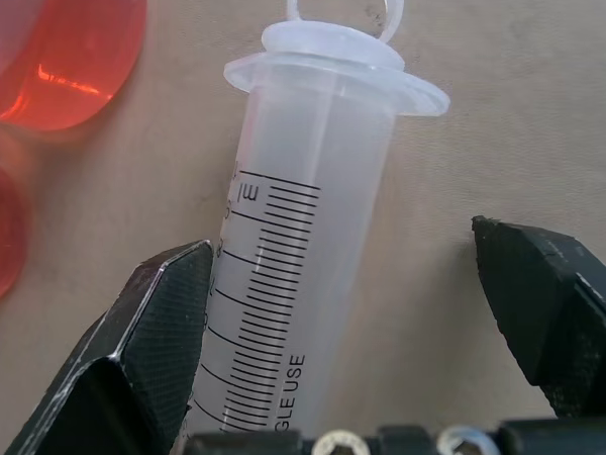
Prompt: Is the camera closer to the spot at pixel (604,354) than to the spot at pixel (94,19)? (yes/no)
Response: yes

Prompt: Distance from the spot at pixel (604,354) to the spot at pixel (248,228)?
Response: 66 mm

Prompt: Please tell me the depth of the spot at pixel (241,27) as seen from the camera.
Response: 114 mm

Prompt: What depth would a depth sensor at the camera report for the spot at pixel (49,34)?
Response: 113 mm

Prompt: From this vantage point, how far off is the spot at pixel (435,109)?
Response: 88 mm

